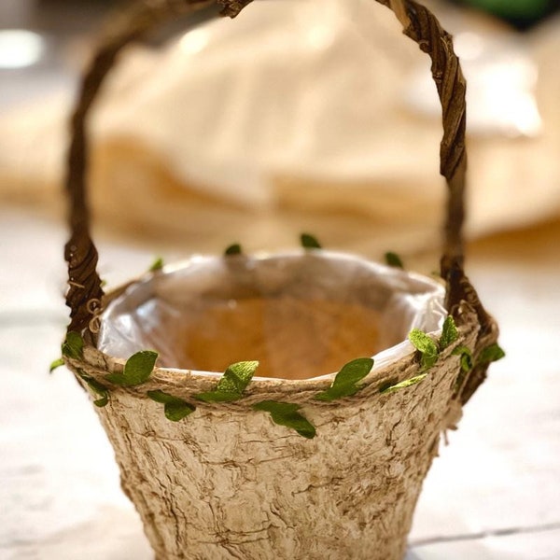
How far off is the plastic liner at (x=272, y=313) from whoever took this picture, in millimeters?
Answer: approximately 564 millimeters
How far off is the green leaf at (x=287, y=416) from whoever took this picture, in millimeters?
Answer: approximately 436 millimeters
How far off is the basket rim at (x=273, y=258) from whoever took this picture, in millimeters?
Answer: approximately 554 millimeters
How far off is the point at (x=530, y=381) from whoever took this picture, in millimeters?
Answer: approximately 699 millimeters
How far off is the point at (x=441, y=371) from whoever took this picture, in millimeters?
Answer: approximately 463 millimeters
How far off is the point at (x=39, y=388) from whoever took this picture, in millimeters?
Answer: approximately 700 millimeters
